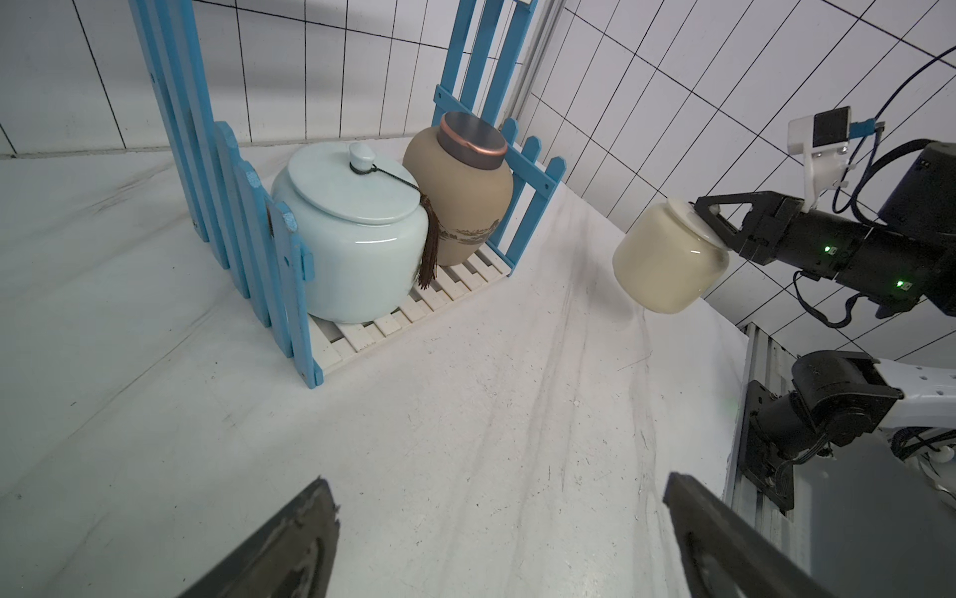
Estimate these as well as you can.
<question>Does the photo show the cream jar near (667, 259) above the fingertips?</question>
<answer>Yes.</answer>
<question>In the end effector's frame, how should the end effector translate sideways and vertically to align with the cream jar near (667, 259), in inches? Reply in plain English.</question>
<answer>To line the gripper up with the cream jar near (667, 259) in its own frame, it should move 8.4 inches to the right and 2.2 inches down.</answer>
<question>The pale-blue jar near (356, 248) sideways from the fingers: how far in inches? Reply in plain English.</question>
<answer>The horizontal offset in the image from the tool tip to the pale-blue jar near (356, 248) is 4.0 inches to the left.</answer>
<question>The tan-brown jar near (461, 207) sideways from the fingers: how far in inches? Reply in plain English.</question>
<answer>The horizontal offset in the image from the tool tip to the tan-brown jar near (461, 207) is 1.3 inches to the left.</answer>
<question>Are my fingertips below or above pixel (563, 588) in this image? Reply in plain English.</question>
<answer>In the image, the fingertips are above pixel (563, 588).</answer>
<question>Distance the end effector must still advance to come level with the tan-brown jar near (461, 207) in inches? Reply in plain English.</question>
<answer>The tan-brown jar near (461, 207) lies ahead of the gripper tips, along the gripper axis, by 10.9 inches.</answer>
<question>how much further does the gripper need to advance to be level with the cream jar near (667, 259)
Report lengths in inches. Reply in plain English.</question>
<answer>For the fingertips to be even with the cream jar near (667, 259), the arm must advance 12.8 inches.</answer>
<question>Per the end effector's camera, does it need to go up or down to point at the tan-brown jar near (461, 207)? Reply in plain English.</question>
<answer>To face the tan-brown jar near (461, 207) head-on, the arm should shift in its camera frame up.</answer>
